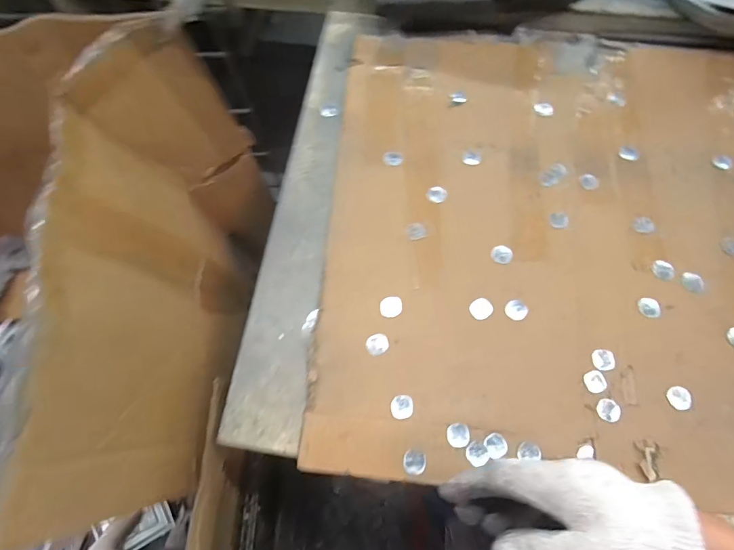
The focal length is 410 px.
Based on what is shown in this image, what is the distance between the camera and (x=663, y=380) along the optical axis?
43.9 centimetres

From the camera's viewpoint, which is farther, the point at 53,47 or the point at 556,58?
the point at 556,58

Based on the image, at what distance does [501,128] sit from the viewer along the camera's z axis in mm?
561

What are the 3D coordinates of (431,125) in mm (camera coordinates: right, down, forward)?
(91, -212, 578)

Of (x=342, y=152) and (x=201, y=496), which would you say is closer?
(x=201, y=496)

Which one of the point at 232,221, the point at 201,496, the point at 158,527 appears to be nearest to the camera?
the point at 201,496

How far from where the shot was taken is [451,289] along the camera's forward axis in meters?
0.484

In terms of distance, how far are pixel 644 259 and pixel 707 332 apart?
0.102 metres

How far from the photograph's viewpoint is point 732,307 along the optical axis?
18.36 inches

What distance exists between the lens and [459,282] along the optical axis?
0.486 metres

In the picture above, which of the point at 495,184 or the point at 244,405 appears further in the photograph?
the point at 495,184

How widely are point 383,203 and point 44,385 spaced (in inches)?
15.46

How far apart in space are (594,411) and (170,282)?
0.539 meters

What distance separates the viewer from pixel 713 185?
0.520 metres

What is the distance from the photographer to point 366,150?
0.560 metres

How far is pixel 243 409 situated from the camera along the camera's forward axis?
443 millimetres

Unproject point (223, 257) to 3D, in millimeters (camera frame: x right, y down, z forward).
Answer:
(-243, -30, 691)

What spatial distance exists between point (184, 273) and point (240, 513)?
0.363 m

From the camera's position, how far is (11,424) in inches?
12.99

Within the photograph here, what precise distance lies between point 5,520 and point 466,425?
403 mm

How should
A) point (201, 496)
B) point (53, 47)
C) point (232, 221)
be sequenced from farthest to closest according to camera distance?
point (232, 221), point (53, 47), point (201, 496)

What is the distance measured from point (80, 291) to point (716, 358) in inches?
26.58

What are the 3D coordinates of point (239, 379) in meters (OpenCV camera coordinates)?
(-0.143, 0.117, 0.456)
